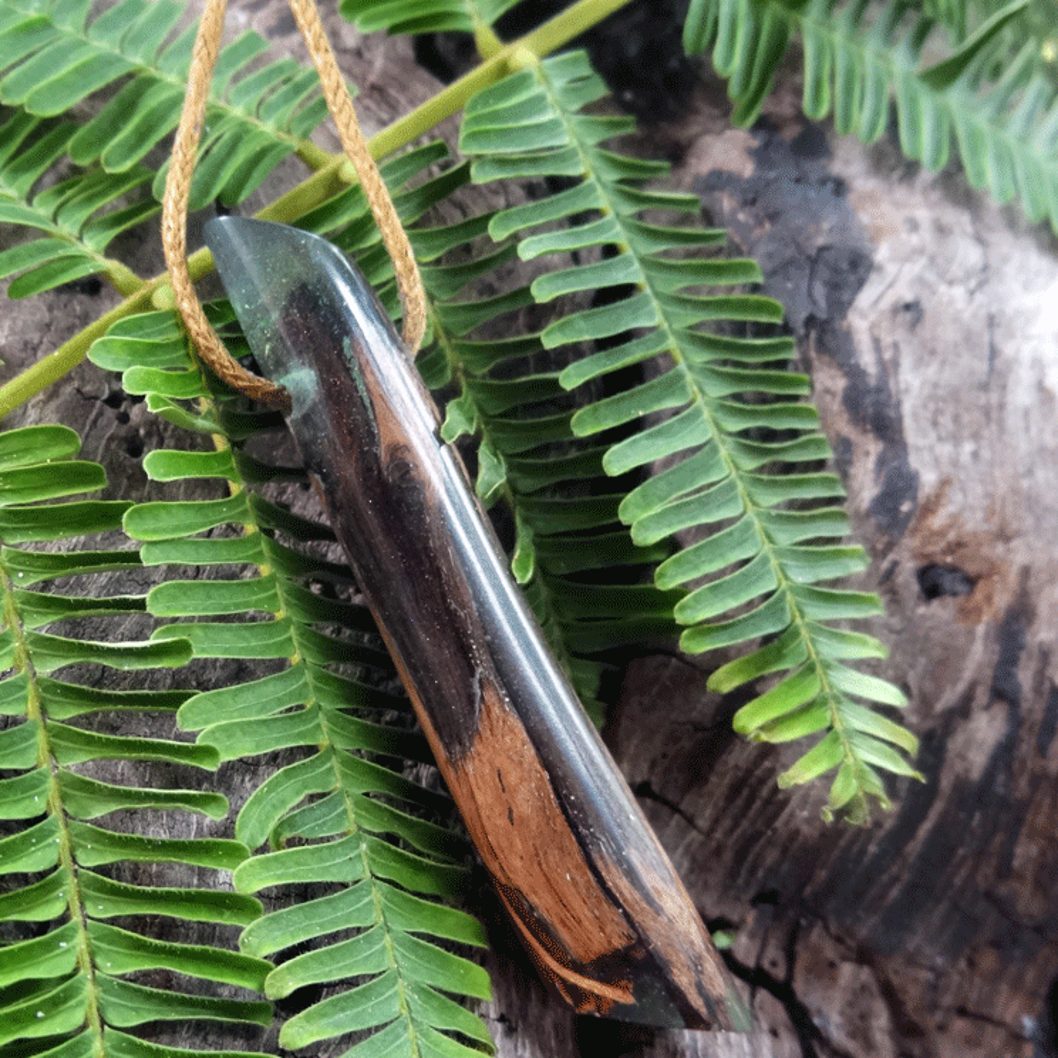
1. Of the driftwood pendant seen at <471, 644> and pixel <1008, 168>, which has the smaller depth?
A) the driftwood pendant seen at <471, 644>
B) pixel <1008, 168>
A
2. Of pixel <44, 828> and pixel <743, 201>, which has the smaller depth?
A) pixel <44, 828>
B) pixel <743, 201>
A
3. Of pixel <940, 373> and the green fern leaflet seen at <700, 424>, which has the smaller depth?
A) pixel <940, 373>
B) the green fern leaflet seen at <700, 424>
B
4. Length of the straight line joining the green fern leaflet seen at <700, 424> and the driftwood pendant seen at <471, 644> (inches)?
1.0 in
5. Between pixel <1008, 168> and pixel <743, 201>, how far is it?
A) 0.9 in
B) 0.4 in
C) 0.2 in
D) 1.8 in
A
